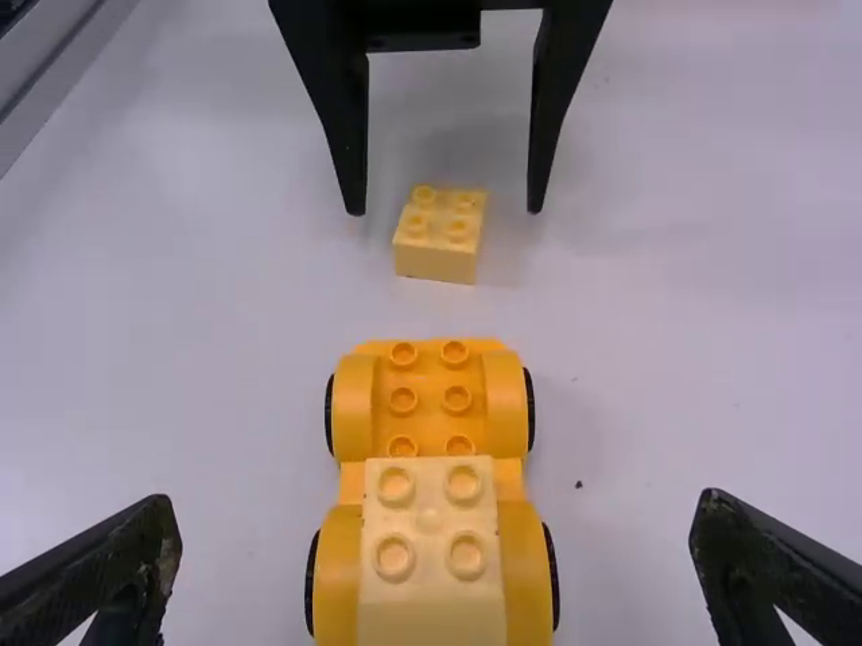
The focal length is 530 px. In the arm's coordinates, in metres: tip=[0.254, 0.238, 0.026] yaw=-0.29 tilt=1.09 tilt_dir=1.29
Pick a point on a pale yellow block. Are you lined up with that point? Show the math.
Pale yellow block: pixel (431, 539)
Going straight down, the gripper lands at: (438, 557)
Error right in the picture ≈ -0.001 m
Error up in the picture ≈ 0.004 m
Picture right, in the arm's axes = (cos(yaw), sin(yaw)) = (cos(-0.29), sin(-0.29)) = (0.958, -0.286)
Picture up, in the arm's axes = (-sin(yaw), cos(yaw)) = (0.286, 0.958)
Move = error right × picture right + error up × picture up = -0.001 × (0.958, -0.286) + 0.004 × (0.286, 0.958) = (0.000, 0.004) m
Goal = tip + move = (0.254, 0.238) + (0.000, 0.004) = (0.254, 0.242) m
Length of the move = √(0.000² + 0.004²) = 0.004 m
Lined up (within 0.02 m)? 0.004 < 0.02, so yes
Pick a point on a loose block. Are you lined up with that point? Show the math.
Loose block: pixel (441, 236)
Going straight down, the gripper lands at: (438, 557)
Error right in the picture ≈ 0.002 m
Error up in the picture ≈ 0.117 m
Picture right, in the arm's axes = (cos(yaw), sin(yaw)) = (cos(-0.29), sin(-0.29)) = (0.958, -0.286)
Picture up, in the arm's axes = (-sin(yaw), cos(yaw)) = (0.286, 0.958)
Move = error right × picture right + error up × picture up = 0.002 × (0.958, -0.286) + 0.117 × (0.286, 0.958) = (0.035, 0.112) m
Goal = tip + move = (0.254, 0.238) + (0.035, 0.112) = (0.289, 0.350) m
Length of the move = √(0.035² + 0.112²) = 0.117 m
Lined up (within 0.02 m)? 0.117 ≥ 0.02, so no
